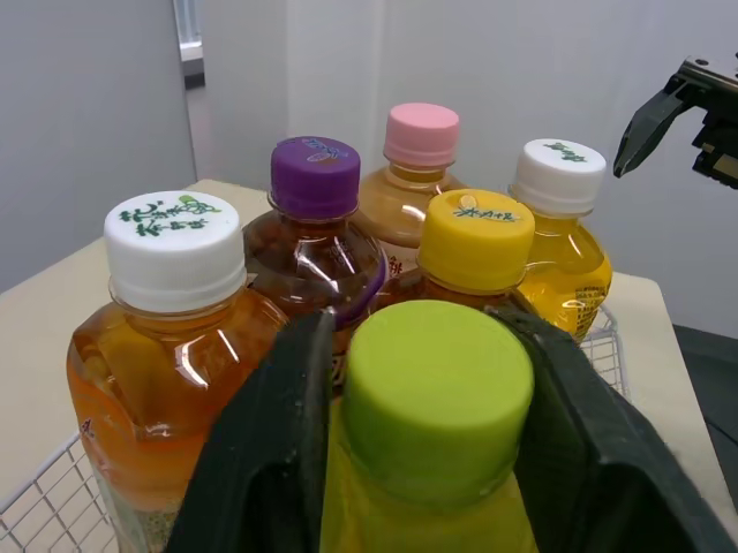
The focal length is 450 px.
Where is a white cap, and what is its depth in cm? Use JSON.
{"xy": [175, 242], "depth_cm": 10.4}
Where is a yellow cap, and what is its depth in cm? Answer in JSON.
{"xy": [477, 230], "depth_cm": 11.6}
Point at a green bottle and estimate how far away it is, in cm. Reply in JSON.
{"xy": [429, 417], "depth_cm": 6.6}
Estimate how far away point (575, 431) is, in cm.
6.0
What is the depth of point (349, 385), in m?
0.076
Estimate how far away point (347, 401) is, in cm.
7.7
